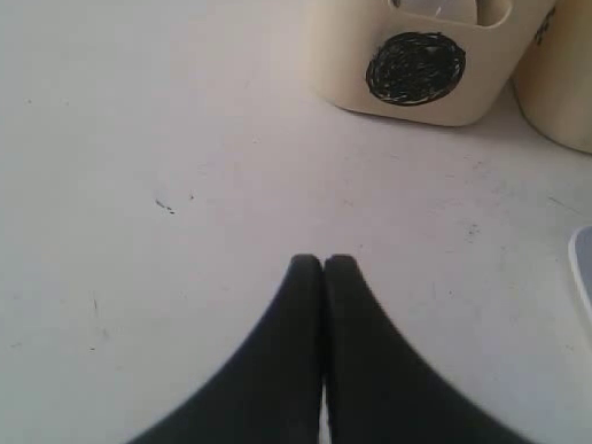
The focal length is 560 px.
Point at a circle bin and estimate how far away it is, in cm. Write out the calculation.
Position in the image: (430, 22)
Edges: (308, 11), (548, 11)
Span in pixels = 548 - 308 = 240 px
True span: about 15.9 cm
Depth = focal length * true span / span in pixels = 560 * 15.9 / 240 = 37.1 cm
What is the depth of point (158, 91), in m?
0.393
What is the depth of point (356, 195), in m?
0.352
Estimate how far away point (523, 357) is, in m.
0.282
